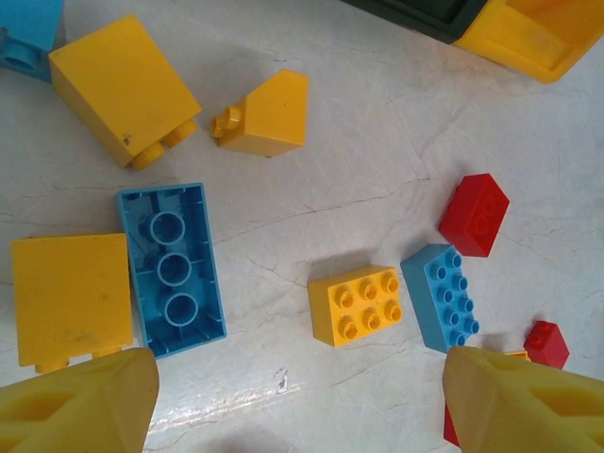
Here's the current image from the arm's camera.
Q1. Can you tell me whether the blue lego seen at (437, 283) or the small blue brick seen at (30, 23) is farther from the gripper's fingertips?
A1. The blue lego.

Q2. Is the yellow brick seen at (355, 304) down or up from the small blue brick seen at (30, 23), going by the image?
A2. Down.

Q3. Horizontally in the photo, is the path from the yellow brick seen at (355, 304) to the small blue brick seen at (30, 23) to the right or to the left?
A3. Left.

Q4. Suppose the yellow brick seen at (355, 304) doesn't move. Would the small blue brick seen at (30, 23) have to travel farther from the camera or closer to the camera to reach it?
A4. Farther.

